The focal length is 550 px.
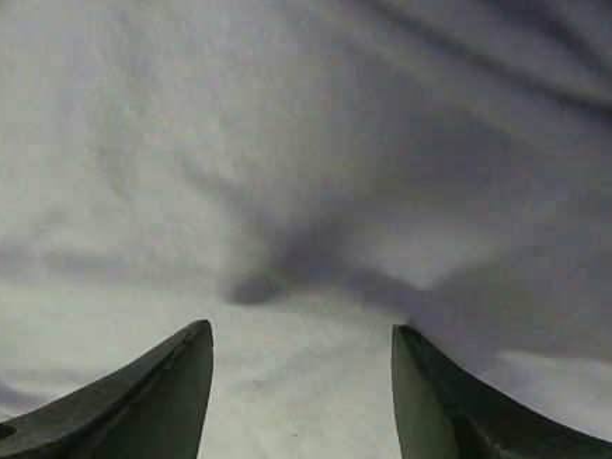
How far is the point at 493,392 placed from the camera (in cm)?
9.3

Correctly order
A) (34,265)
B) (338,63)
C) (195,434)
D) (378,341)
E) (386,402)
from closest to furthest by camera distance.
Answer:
(338,63) < (195,434) < (378,341) < (386,402) < (34,265)

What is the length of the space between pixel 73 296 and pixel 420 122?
161 millimetres

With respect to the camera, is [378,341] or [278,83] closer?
[278,83]

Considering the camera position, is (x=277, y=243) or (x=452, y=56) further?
(x=277, y=243)

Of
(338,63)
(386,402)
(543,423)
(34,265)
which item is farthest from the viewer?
(34,265)

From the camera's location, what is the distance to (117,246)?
17.7cm

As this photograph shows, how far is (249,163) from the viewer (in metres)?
0.13

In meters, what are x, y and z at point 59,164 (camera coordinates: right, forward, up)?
(-0.070, 0.160, 0.018)

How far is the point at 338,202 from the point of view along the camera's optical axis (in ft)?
0.41

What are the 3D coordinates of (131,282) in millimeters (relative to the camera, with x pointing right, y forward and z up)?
(-60, 189, -18)

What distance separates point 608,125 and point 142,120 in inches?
3.92

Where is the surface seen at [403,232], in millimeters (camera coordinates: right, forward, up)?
(22, 125, -1)

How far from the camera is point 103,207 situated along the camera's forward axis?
0.17 m

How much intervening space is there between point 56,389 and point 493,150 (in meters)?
0.27

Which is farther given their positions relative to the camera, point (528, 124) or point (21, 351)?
point (21, 351)

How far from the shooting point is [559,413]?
0.15 metres

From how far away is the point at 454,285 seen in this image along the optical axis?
0.13 metres

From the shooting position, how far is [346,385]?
0.592 feet

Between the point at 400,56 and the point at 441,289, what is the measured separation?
5.9 centimetres

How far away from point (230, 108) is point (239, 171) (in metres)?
0.02

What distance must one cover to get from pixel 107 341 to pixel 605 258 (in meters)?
0.19

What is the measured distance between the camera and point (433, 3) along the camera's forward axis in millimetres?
90
